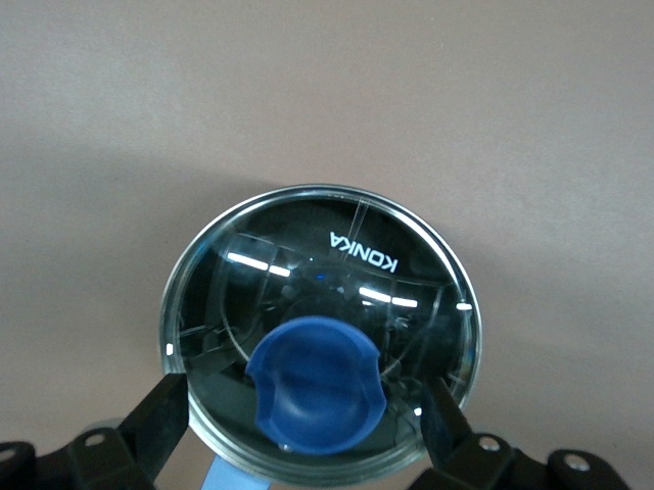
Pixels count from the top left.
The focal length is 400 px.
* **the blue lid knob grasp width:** 2.0 inches
